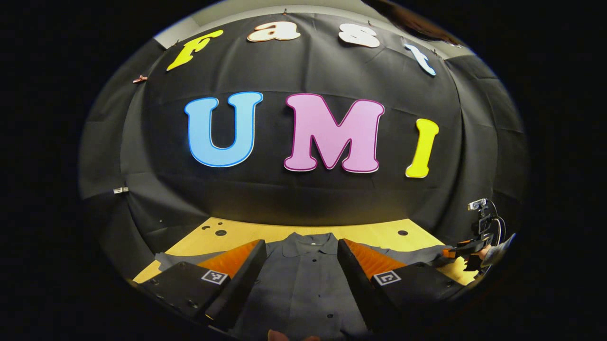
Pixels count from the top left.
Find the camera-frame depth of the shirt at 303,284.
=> The depth is 295 millimeters.
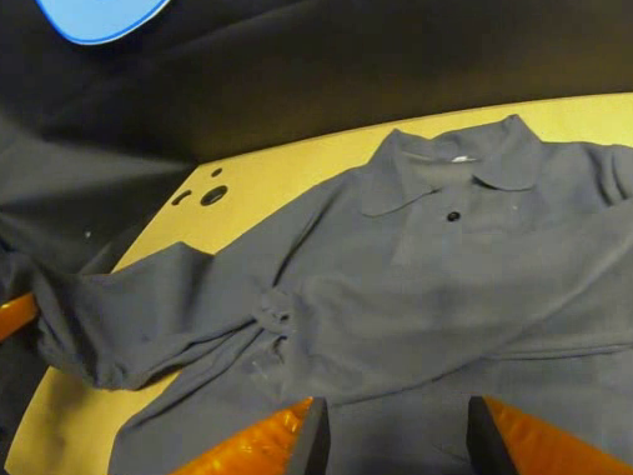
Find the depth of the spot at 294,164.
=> The depth is 608 millimeters.
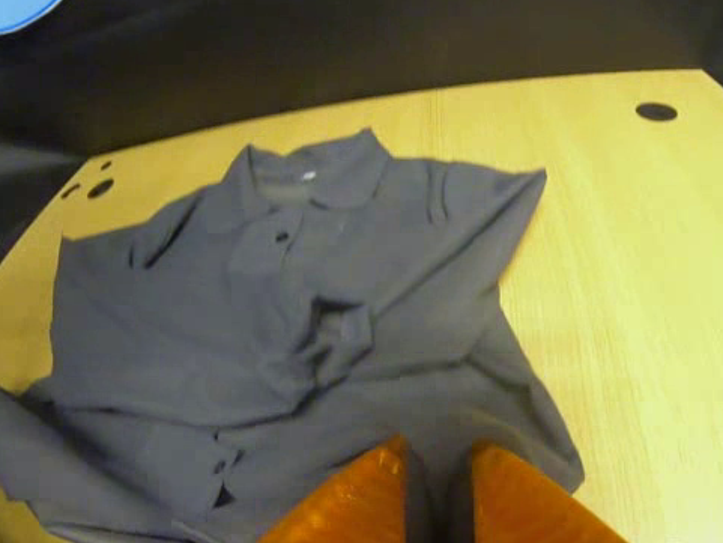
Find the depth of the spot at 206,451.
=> The depth is 288 millimeters.
